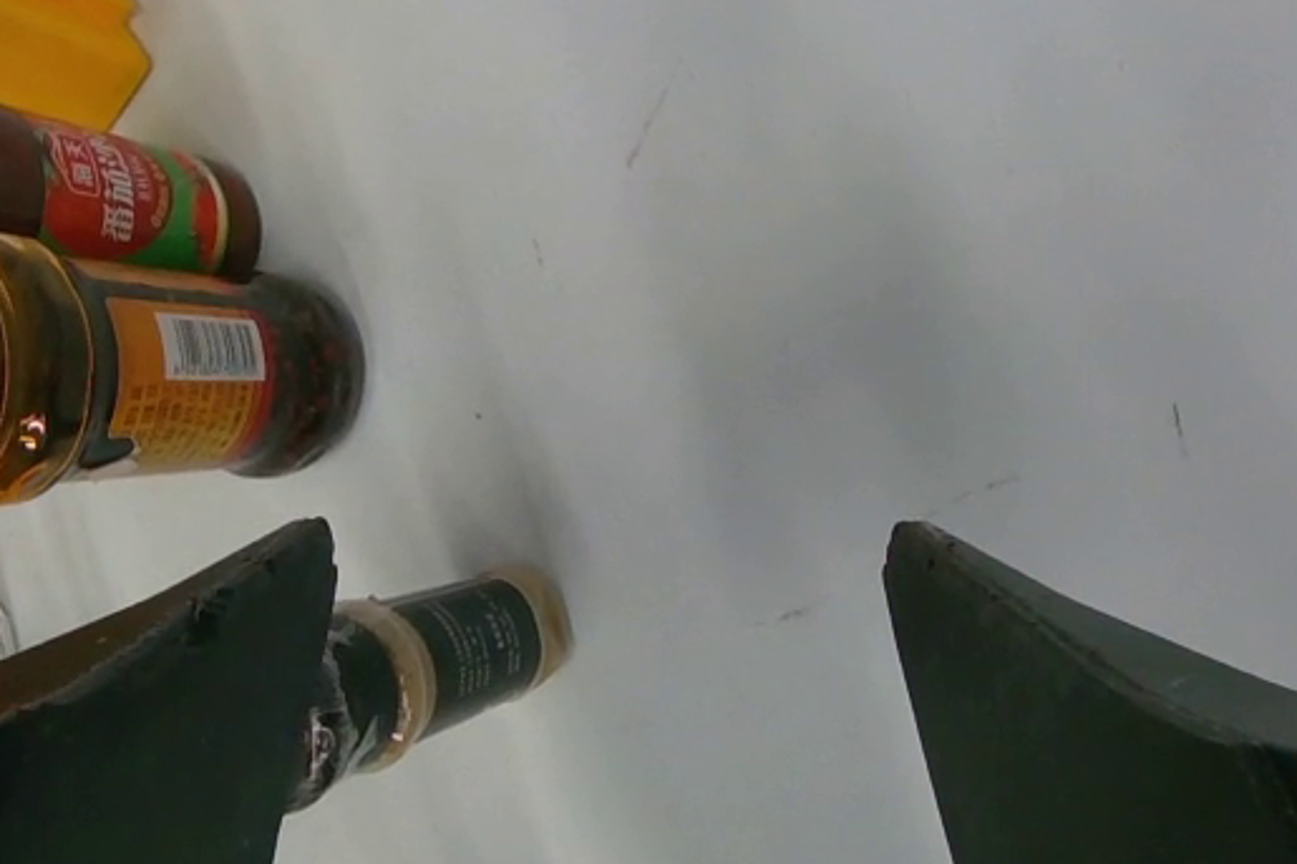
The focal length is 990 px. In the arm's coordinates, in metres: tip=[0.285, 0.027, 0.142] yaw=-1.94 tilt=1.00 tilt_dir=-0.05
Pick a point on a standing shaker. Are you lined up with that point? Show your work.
Standing shaker: pixel (441, 661)
Spot straight below the gripper: (817, 504)
Error right in the image ≈ -0.076 m
Error up in the image ≈ -0.037 m
Image right, in the arm's axes = (cos(yaw), sin(yaw)) = (cos(-1.94), sin(-1.94)) = (-0.361, -0.933)
Image up, in the arm's axes = (-sin(yaw), cos(yaw)) = (0.933, -0.361)
Move = error right * image right + error up * image up = -0.076 * (-0.361, -0.933) + (-0.037) * (0.933, -0.361) = (-0.007, 0.084) m
Goal = tip + move = (0.285, 0.027) + (-0.007, 0.084) = (0.278, 0.111) m
Distance to move = sqrt((-0.007)^2 + 0.084^2) = 0.084 m
Lined up (within 0.02 m)? 0.084 >= 0.02, so no
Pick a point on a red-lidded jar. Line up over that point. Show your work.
Red-lidded jar: pixel (76, 374)
Spot straight below the gripper: (817, 504)
Error right in the image ≈ -0.141 m
Error up in the image ≈ 0.031 m
Image right, in the arm's axes = (cos(yaw), sin(yaw)) = (cos(-1.94), sin(-1.94)) = (-0.361, -0.933)
Image up, in the arm's axes = (-sin(yaw), cos(yaw)) = (0.933, -0.361)
Move = error right * image right + error up * image up = -0.141 * (-0.361, -0.933) + 0.031 * (0.933, -0.361) = (0.080, 0.120) m
Goal = tip + move = (0.285, 0.027) + (0.080, 0.120) = (0.365, 0.147) m
Distance to move = sqrt(0.080^2 + 0.120^2) = 0.144 m
Lined up before moving (within 0.02 m)? 0.144 >= 0.02, so no
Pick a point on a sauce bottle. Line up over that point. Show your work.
Sauce bottle: pixel (39, 182)
Spot straight below the gripper: (817, 504)
Error right in the image ≈ -0.187 m
Error up in the image ≈ 0.086 m
Image right, in the arm's axes = (cos(yaw), sin(yaw)) = (cos(-1.94), sin(-1.94)) = (-0.361, -0.933)
Image up, in the arm's axes = (-sin(yaw), cos(yaw)) = (0.933, -0.361)
Move = error right * image right + error up * image up = -0.187 * (-0.361, -0.933) + 0.086 * (0.933, -0.361) = (0.148, 0.143) m
Goal = tip + move = (0.285, 0.027) + (0.148, 0.143) = (0.433, 0.170) m
Distance to move = sqrt(0.148^2 + 0.143^2) = 0.206 m
Lined up before moving (within 0.02 m)? 0.206 >= 0.02, so no
